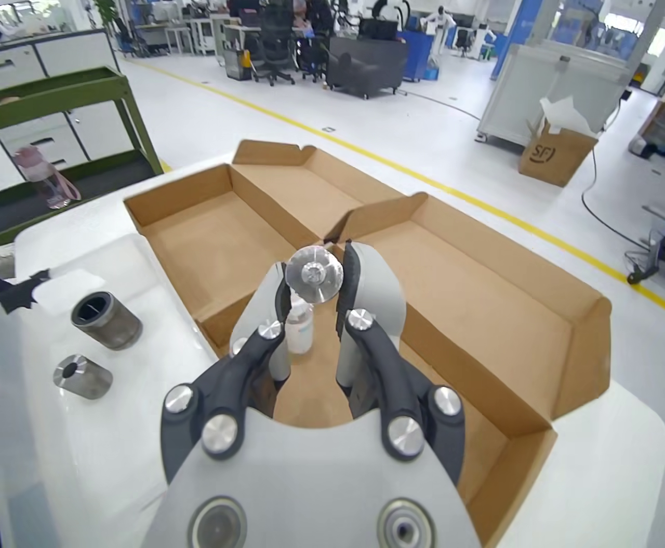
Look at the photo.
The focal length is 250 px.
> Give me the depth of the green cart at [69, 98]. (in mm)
I'd say 589 millimeters.
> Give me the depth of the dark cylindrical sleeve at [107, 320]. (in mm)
I'd say 286 millimeters.
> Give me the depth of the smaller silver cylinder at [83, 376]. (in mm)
I'd say 259 millimeters.
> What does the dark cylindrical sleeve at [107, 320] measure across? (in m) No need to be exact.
It's about 0.05 meters across.
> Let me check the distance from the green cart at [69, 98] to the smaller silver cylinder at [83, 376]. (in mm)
About 757 millimeters.
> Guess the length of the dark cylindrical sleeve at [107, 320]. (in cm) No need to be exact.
It comes to about 8 centimeters.
